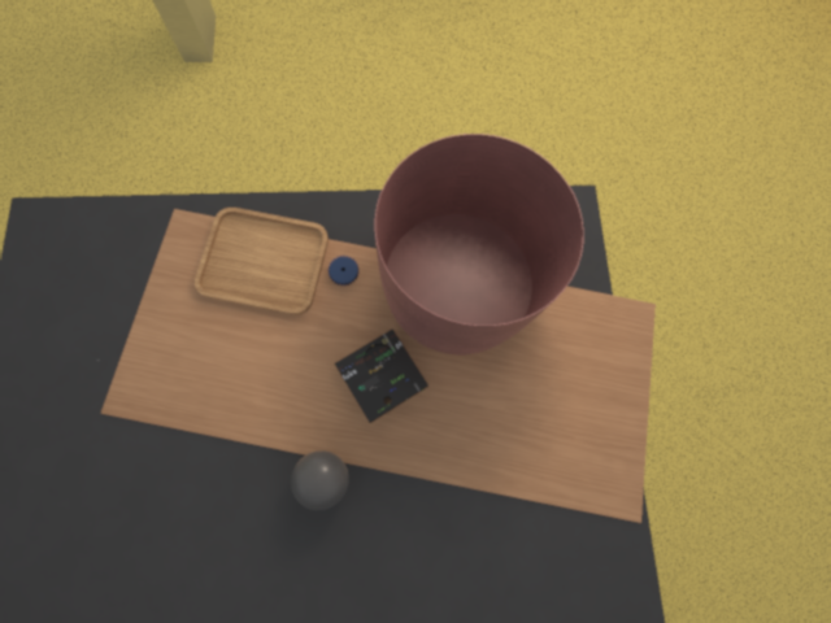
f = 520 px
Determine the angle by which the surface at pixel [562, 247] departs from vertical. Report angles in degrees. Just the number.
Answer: 1
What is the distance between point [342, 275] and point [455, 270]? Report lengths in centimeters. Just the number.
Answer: 15.5
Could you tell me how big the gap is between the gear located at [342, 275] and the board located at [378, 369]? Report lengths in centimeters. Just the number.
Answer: 8.6
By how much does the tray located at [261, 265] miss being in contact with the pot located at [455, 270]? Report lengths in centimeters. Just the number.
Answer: 8.5
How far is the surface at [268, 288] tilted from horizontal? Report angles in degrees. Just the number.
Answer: 0
